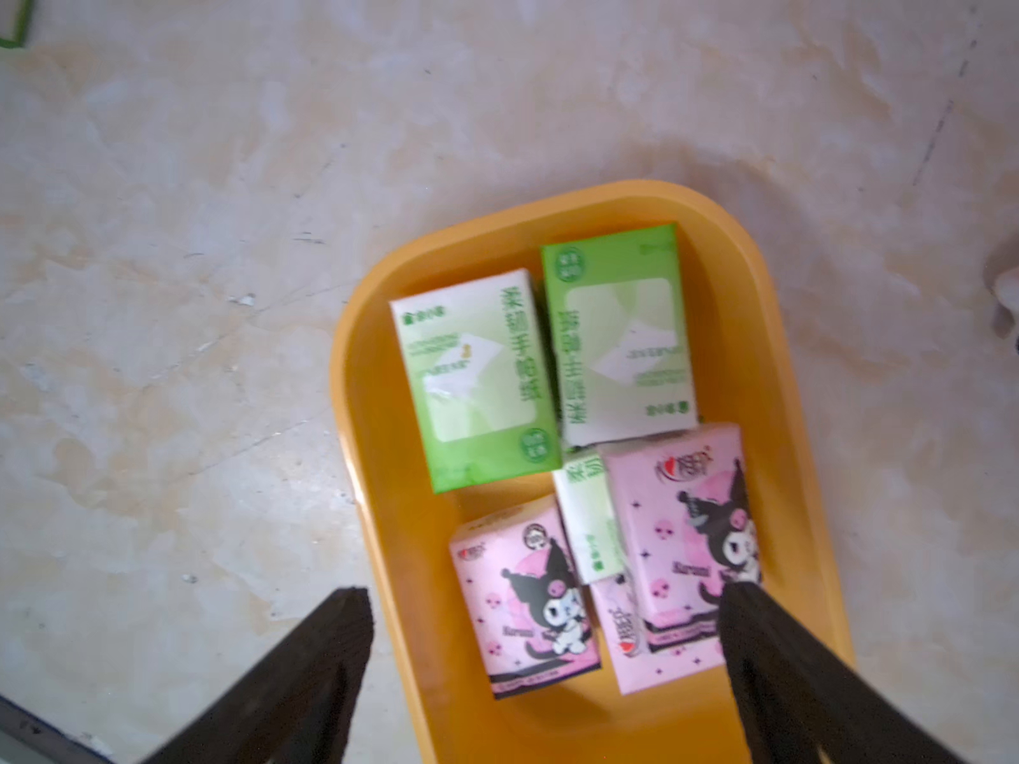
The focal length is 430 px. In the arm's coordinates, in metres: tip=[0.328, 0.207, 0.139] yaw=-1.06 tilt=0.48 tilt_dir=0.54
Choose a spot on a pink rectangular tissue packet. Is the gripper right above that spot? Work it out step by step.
Pink rectangular tissue packet: pixel (677, 479)
Going straight down, the gripper lands at: (542, 497)
Error right in the picture ≈ 0.051 m
Error up in the picture ≈ 0.017 m
Picture right, in the arm's axes = (cos(yaw), sin(yaw)) = (cos(-1.06), sin(-1.06)) = (0.489, -0.872)
Picture up, in the arm's axes = (-sin(yaw), cos(yaw)) = (0.872, 0.489)
Move = error right · picture right + error up · picture up = 0.051 · (0.489, -0.872) + 0.017 · (0.872, 0.489) = (0.040, -0.036) m
Goal = tip + move = (0.328, 0.207) + (0.040, -0.036) = (0.368, 0.171) m
Distance to move = √(0.040² + (-0.036)²) = 0.054 m
Lined up (within 0.02 m)? 0.054 ≥ 0.02, so no
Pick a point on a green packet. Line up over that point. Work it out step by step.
Green packet: pixel (469, 327)
Going straight down, the gripper lands at: (542, 497)
Error right in the picture ≈ -0.028 m
Error up in the picture ≈ 0.069 m
Picture right, in the arm's axes = (cos(yaw), sin(yaw)) = (cos(-1.06), sin(-1.06)) = (0.489, -0.872)
Picture up, in the arm's axes = (-sin(yaw), cos(yaw)) = (0.872, 0.489)
Move = error right · picture right + error up · picture up = -0.028 · (0.489, -0.872) + 0.069 · (0.872, 0.489) = (0.046, 0.058) m
Goal = tip + move = (0.328, 0.207) + (0.046, 0.058) = (0.374, 0.265) m
Distance to move = √(0.046² + 0.058²) = 0.074 m
Already lined up (within 0.02 m)? 0.074 ≥ 0.02, so no
